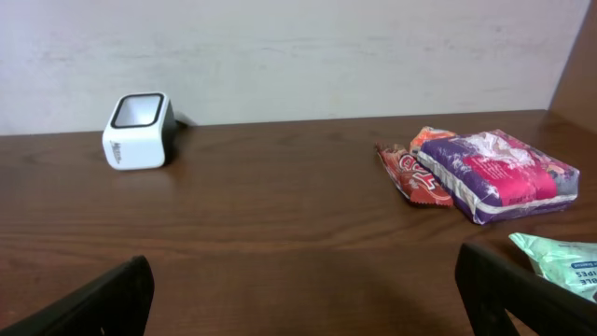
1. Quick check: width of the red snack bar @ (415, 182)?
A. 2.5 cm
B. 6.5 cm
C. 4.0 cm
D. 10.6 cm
C. 4.0 cm
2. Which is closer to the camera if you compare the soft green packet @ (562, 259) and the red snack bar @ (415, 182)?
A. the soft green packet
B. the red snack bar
A. the soft green packet
